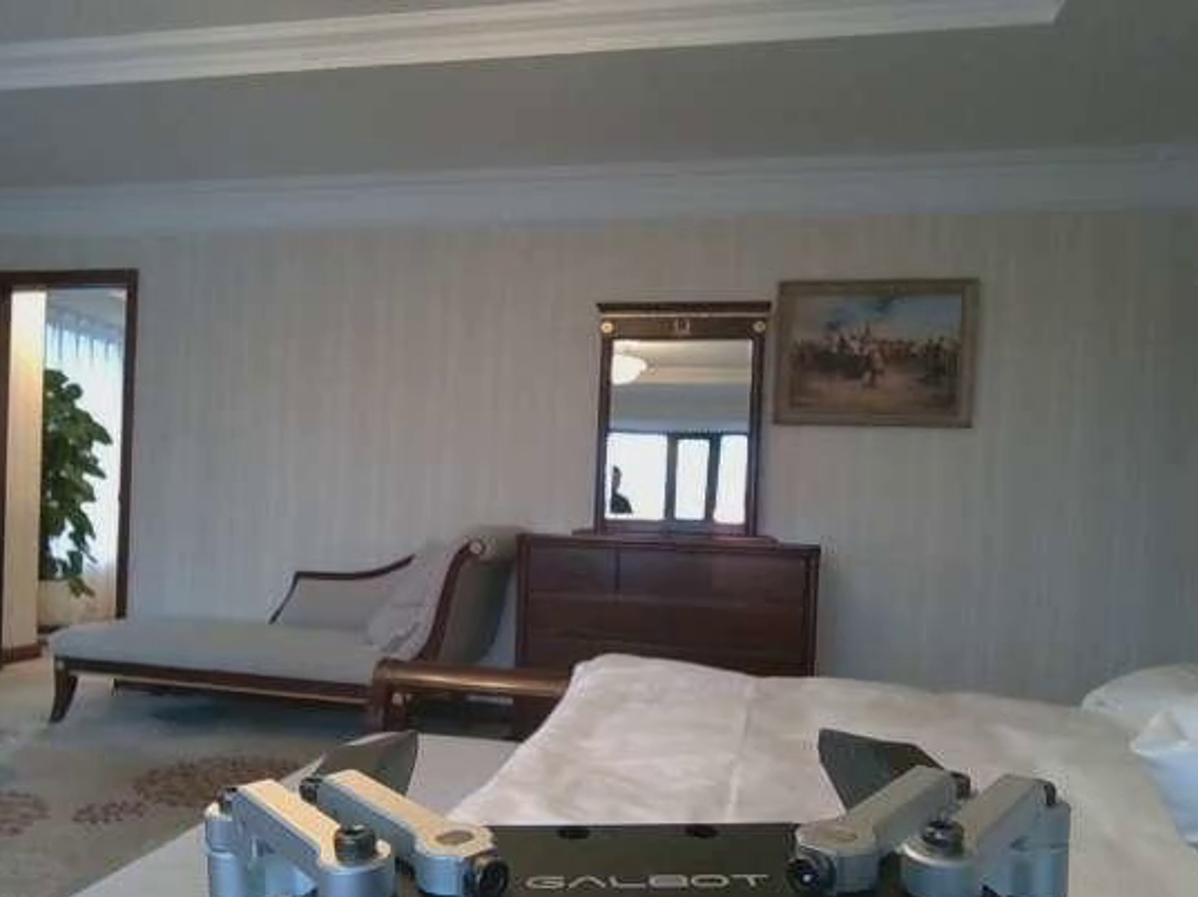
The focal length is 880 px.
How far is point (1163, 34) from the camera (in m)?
2.673
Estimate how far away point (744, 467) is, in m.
3.706
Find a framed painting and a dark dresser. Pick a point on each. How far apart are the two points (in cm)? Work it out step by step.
Framed painting: at (873, 351), depth ≈ 361.3 cm
Dark dresser: at (730, 603), depth ≈ 329.3 cm
Difference across the image ≈ 120.3 cm
Depth difference = 361.3 - 329.3 = 32.0 cm
Total distance = √(difference across the image² + depth difference²) = √(120.3² + 32.0²) = 124.5 cm
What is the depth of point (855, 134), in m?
3.374
